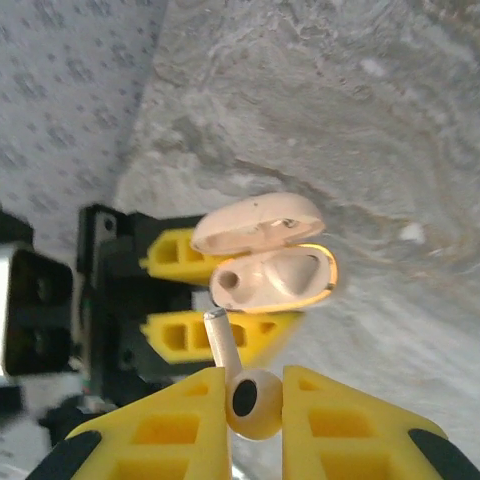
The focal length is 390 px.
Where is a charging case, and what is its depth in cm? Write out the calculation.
Position in the image: (279, 274)
Edges: (246, 199), (281, 310)
Size in pixels = √((281 − 246)² + (310 − 199)²) = 116 px
Actual size ≈ 4.2 cm
Distance = focal length × actual size ÷ size in pixels = 390 × 4.2 ÷ 116 = 14.1 cm
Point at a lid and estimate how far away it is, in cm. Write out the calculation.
Position in the image: (265, 222)
Edges: (192, 236), (319, 211)
Size in pixels = √((319 − 192)² + (236 − 211)²) = 129 px
Actual size ≈ 4.9 cm
Distance = focal length × actual size ÷ size in pixels = 390 × 4.9 ÷ 129 = 14.8 cm
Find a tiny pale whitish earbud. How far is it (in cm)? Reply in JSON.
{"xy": [254, 390], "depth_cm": 8.2}
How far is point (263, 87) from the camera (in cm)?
49.6
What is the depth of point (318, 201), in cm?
41.7
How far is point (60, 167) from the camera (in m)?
0.67
